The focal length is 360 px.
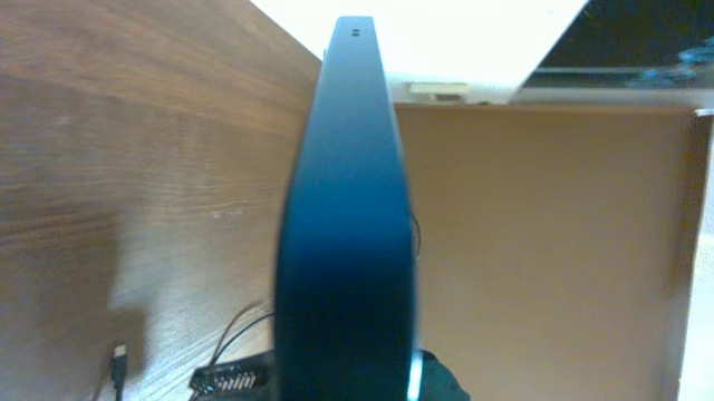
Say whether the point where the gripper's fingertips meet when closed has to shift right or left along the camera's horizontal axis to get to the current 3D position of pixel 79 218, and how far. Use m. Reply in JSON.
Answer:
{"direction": "left", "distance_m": 0.195}

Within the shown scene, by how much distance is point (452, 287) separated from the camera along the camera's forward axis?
3.126ft

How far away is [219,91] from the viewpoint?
15.21 inches

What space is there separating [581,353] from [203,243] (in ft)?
3.05

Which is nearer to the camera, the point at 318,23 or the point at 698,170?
the point at 318,23

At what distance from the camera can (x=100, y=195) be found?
26.7 centimetres

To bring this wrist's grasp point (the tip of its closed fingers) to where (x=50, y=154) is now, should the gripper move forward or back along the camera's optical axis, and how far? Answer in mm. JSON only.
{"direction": "forward", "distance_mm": 136}

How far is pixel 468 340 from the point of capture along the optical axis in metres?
0.95

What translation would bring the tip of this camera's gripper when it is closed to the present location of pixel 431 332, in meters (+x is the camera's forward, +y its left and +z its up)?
(0.876, -0.197, -0.319)

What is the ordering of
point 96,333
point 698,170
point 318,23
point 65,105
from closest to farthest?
point 65,105
point 96,333
point 318,23
point 698,170

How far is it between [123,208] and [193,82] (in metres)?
0.14

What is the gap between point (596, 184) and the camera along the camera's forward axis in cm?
86.0

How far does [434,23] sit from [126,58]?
0.36 m

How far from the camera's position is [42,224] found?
230 millimetres

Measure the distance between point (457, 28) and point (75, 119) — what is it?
0.44 meters

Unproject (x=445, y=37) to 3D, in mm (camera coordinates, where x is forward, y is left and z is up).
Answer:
(511, -124, 233)

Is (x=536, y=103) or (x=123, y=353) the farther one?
(x=536, y=103)

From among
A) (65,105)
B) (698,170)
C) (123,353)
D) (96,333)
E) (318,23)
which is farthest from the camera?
(698,170)

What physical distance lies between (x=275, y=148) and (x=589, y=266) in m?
0.80

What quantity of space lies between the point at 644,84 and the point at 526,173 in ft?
1.07

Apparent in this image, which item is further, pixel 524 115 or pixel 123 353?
pixel 524 115

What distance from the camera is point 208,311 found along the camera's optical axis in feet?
1.31

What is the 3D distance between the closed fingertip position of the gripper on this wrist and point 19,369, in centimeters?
25.8

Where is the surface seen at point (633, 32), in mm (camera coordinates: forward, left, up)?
(621, -477, 293)

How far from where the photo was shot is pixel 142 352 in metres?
0.32

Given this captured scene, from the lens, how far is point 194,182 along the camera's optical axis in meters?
0.36

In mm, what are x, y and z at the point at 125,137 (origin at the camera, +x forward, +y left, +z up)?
(282, 182, 50)
